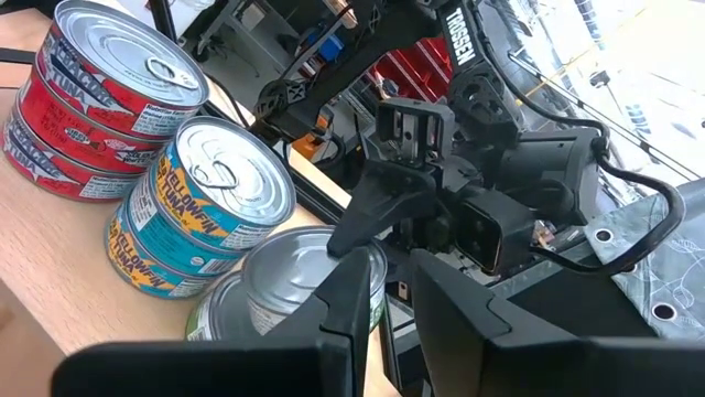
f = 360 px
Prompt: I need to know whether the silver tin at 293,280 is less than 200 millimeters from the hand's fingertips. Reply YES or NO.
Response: YES

